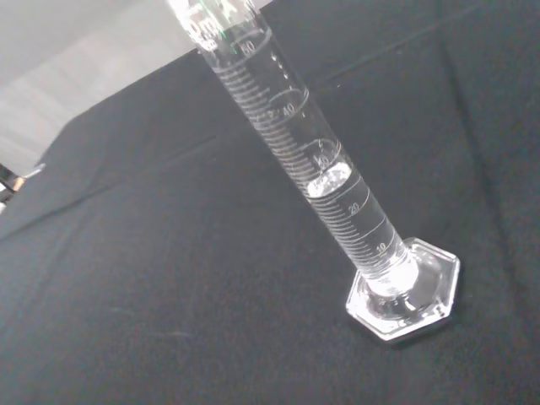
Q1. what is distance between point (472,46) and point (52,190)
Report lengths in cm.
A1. Roughly 57.9 centimeters

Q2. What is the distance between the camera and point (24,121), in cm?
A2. Roughly 195.7 centimeters

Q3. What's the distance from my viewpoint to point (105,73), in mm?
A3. Roughly 1802 millimeters

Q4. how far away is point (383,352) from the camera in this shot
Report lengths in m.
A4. Roughly 0.256 meters

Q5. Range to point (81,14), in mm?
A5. Roughly 1645 millimeters

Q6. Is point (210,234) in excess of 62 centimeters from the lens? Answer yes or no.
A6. No

